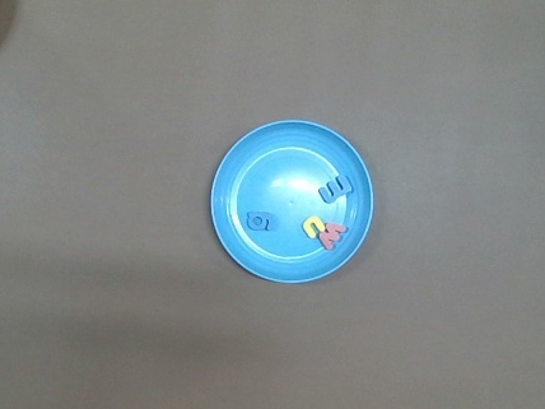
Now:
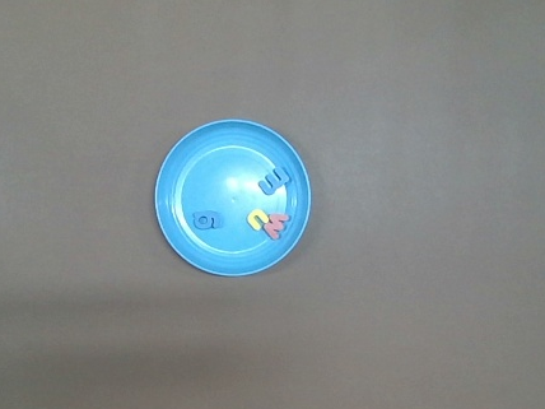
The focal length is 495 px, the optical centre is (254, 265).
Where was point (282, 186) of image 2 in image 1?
[343, 196]
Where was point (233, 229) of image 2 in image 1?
[287, 234]
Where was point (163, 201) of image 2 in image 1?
[219, 196]
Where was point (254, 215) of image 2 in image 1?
[310, 222]
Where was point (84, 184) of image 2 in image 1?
[140, 168]
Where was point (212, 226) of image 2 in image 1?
[265, 227]
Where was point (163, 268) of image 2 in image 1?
[210, 264]
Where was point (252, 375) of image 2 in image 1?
[287, 385]
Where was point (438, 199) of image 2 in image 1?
[504, 228]
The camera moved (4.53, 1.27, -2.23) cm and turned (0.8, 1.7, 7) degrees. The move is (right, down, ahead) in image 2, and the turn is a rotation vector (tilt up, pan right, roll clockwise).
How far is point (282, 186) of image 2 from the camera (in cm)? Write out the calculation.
In image 1: (343, 196)
Lens distortion: small
Corrected for the turn = (343, 196) rotated by (-0.8, -1.7, -7) degrees = (319, 194)
Parallax in x = 319 - 282 = 37 px
Pixels from centre = 319 - 254 = 65 px
Depth = (focal length × move right - pixels from centre × move ahead) / parallax = (495 × 4.53 - 65 × (-2.23)) / 37 = (2242.35 - (-144.95)) / 37 = 2387.3 / 37 = 64.5 cm
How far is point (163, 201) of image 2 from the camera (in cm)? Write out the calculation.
In image 1: (219, 196)
Lens distortion: small
Corrected for the turn = (219, 196) rotated by (-0.8, -1.7, -7) degrees = (197, 209)
Parallax in x = 197 - 163 = 34 px
Pixels from centre = 197 - 254 = -57 px
Depth = (focal length × move right - pixels from centre × move ahead) / parallax = (495 × 4.53 - (-57) × (-2.23)) / 34 = (2242.35 - 127.11) / 34 = 2115.24 / 34 = 62.2 cm
